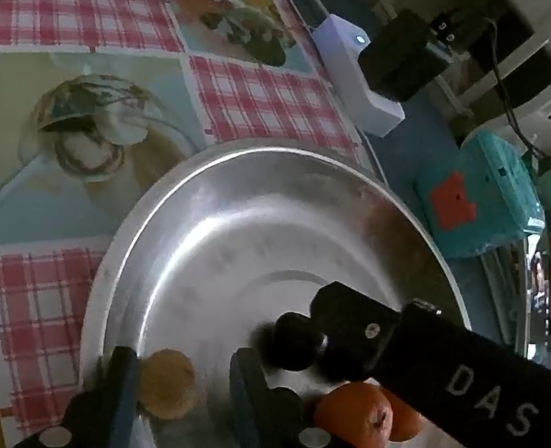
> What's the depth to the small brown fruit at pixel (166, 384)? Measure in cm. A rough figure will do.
14
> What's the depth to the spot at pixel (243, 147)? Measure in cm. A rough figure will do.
19
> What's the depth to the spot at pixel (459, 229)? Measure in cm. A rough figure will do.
31
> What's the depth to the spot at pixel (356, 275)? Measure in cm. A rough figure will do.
25
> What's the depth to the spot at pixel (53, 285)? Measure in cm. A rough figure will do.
15
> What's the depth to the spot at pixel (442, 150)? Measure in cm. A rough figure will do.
42
